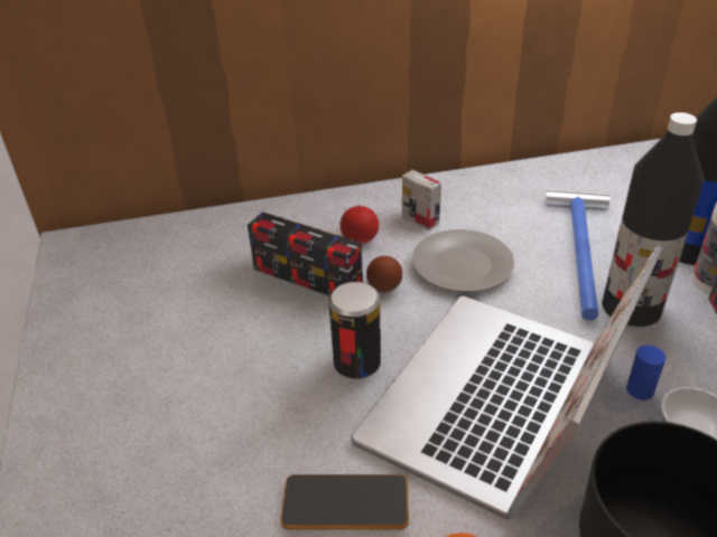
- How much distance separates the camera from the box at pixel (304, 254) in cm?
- ~107.4cm
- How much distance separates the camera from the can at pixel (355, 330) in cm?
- ~90.1cm
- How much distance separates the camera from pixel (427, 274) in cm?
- ~111.4cm
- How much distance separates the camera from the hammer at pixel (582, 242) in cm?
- ~114.8cm
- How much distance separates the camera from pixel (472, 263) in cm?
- ~114.7cm
